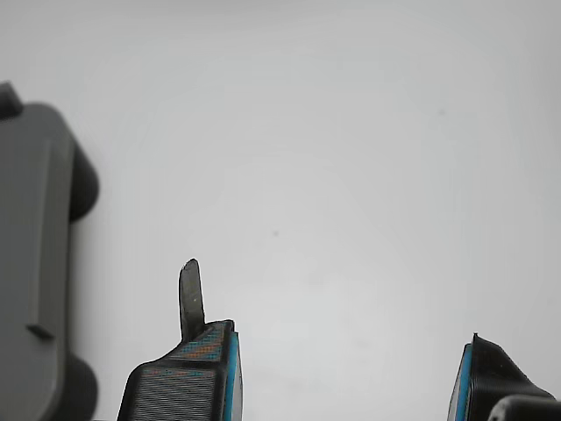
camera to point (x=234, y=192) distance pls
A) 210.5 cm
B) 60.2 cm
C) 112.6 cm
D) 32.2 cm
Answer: D
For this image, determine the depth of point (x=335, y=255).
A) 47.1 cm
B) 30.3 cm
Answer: B
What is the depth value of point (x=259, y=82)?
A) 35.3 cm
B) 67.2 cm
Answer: A
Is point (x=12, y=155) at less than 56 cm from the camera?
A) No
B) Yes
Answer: B
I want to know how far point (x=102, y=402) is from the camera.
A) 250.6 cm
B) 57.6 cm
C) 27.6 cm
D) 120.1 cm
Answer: C
